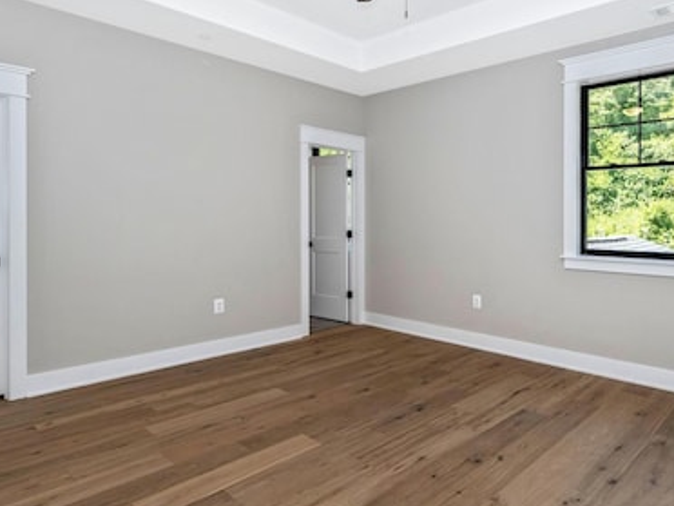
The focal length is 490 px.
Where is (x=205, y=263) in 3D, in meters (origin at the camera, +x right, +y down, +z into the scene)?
(-1.12, 0.09, 4.57)

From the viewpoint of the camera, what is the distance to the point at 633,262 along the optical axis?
3465 millimetres

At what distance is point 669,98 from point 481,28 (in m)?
1.55

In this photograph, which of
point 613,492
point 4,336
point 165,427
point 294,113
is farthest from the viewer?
point 294,113

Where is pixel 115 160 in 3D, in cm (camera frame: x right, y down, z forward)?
(-167, -72, 404)

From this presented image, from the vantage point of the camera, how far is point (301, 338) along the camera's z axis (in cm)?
518

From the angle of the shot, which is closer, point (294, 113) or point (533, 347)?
point (533, 347)

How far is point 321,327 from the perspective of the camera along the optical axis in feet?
18.8

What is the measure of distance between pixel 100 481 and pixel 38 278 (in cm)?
181

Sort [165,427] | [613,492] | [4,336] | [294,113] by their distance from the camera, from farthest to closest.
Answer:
[294,113] > [4,336] > [165,427] > [613,492]

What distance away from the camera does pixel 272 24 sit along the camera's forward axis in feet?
13.6

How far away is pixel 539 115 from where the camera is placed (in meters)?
4.02

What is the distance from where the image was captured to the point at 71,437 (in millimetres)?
3054

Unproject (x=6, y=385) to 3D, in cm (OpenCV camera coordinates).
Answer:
(-221, 89, 373)

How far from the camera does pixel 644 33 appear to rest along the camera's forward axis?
3.34 m

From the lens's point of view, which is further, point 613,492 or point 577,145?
point 577,145

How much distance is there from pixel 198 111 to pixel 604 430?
3.97 metres

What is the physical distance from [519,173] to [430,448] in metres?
2.63

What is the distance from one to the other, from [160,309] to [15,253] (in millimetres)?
1076

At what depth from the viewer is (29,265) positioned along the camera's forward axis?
3.74 meters

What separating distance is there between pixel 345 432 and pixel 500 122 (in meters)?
3.04

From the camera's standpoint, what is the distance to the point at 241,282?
189 inches

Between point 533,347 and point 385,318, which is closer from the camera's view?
point 533,347
